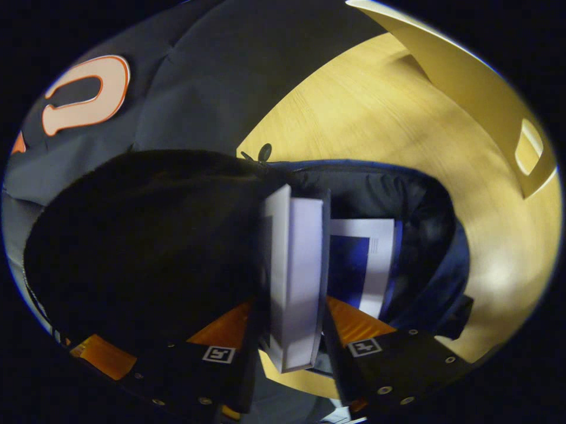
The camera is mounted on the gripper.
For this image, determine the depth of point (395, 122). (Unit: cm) 18.8 cm.
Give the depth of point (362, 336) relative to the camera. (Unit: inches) 2.6 in.
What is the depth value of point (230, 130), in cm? 48.3 cm.
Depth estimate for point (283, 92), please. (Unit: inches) 15.3 in.
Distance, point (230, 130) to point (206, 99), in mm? 142 mm.
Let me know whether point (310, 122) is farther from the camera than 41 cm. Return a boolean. False
